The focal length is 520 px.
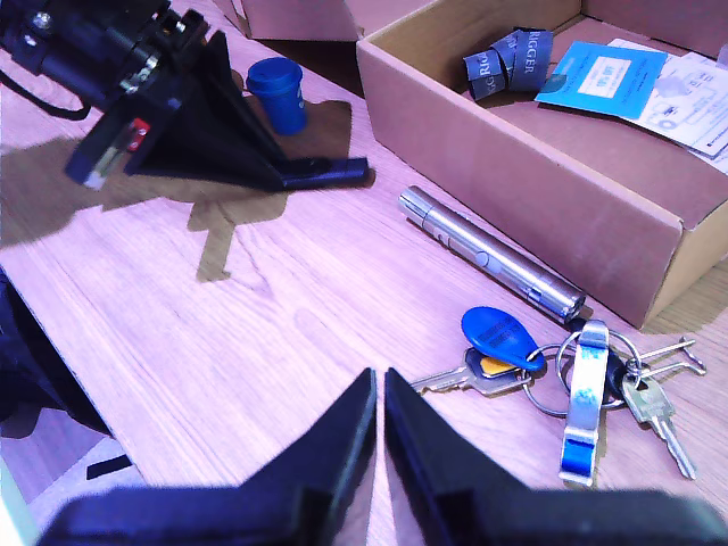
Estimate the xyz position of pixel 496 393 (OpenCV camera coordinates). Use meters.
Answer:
(0.054, 0.052, 0.225)

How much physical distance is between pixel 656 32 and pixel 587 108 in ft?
0.31

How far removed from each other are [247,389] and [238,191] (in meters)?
0.14

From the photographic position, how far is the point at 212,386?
25.2 centimetres

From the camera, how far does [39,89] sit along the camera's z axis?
47.0cm

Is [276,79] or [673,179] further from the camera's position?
[276,79]

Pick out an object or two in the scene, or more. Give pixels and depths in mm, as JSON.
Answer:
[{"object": "blue oval tag", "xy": [501, 337], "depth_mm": 232}, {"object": "table", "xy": [261, 330], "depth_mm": 268}]

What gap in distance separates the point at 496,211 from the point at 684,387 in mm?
117

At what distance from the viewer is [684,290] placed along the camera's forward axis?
0.792ft

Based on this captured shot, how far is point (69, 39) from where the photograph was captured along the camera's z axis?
0.25m

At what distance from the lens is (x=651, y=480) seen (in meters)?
0.20

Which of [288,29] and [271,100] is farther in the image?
[288,29]

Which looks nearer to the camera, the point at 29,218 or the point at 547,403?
the point at 547,403

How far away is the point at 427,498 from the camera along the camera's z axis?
0.08m

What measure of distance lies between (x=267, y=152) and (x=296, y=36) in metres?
0.11

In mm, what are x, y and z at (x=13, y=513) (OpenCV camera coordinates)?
(-191, 129, 275)

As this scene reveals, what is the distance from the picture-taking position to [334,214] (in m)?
0.31

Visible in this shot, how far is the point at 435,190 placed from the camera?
1.014ft
